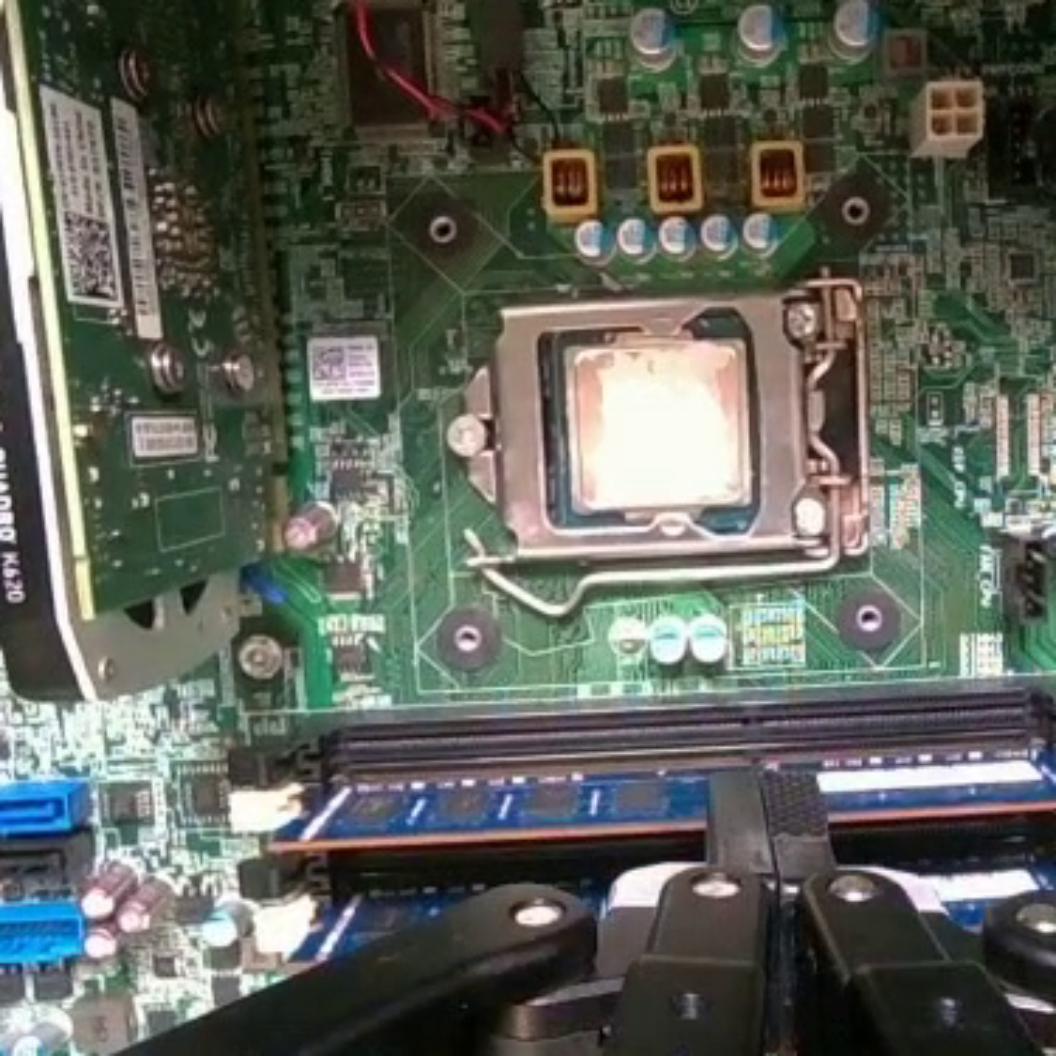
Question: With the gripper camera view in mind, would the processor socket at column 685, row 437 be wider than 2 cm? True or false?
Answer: true

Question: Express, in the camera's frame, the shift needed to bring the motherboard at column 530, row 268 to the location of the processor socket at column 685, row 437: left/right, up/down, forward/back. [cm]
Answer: right 2.8 cm, then down 3.1 cm, then back 0.2 cm

